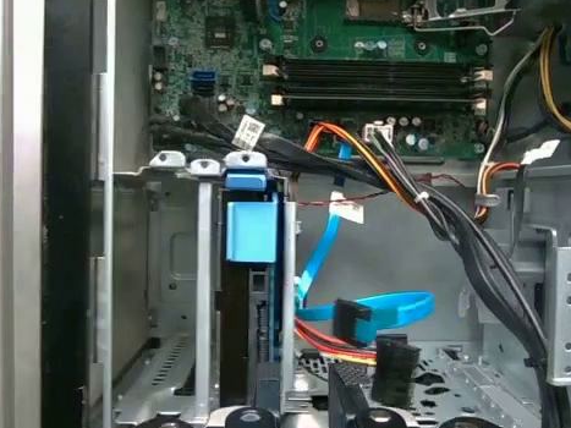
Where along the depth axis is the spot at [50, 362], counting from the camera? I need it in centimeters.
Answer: Maybe 19.5 centimeters.
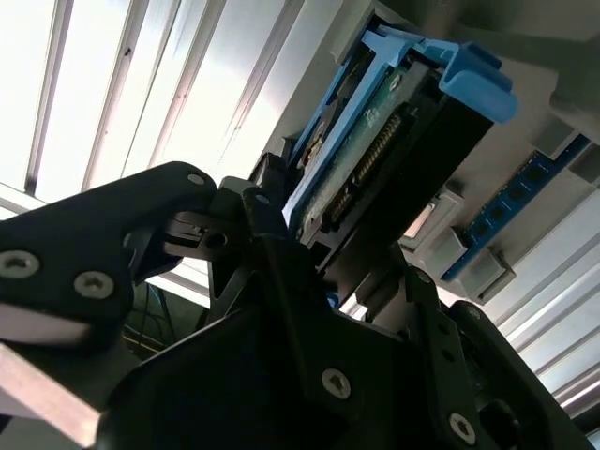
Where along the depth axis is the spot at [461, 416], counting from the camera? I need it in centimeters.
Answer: Maybe 6.9 centimeters.
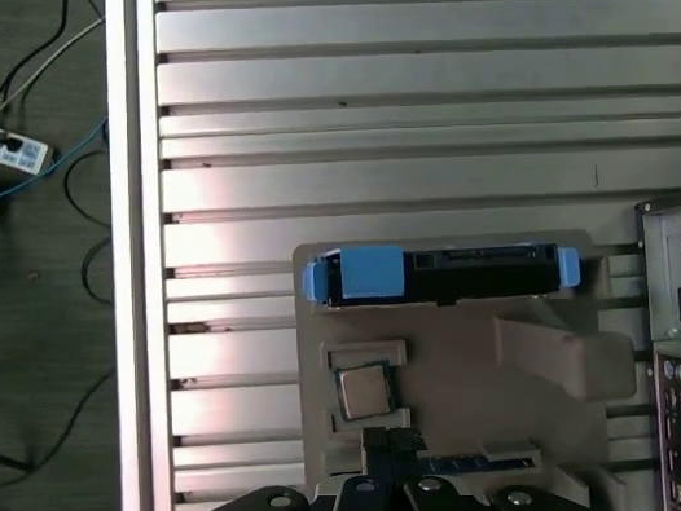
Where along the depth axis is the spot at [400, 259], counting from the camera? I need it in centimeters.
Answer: Maybe 21.4 centimeters.
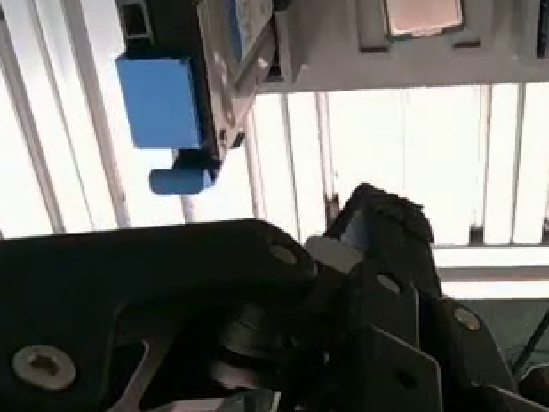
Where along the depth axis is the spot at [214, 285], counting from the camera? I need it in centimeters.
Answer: Maybe 9.9 centimeters.
